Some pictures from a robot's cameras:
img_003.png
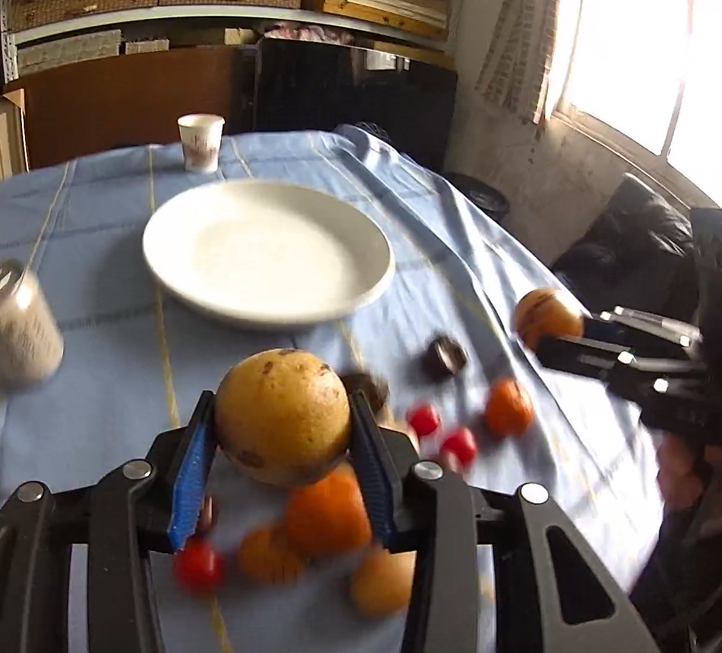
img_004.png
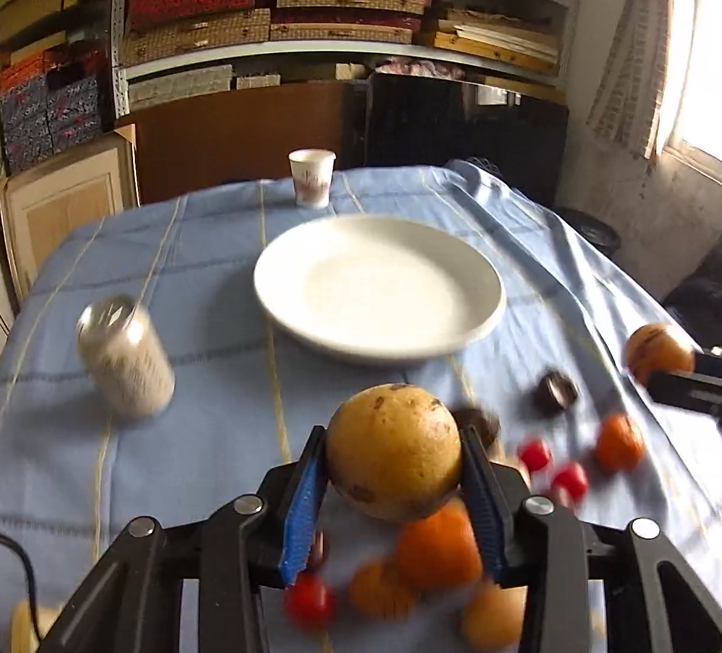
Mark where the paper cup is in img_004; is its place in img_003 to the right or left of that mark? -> left
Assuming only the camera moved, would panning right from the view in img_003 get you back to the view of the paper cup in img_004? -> no
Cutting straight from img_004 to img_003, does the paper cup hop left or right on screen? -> left
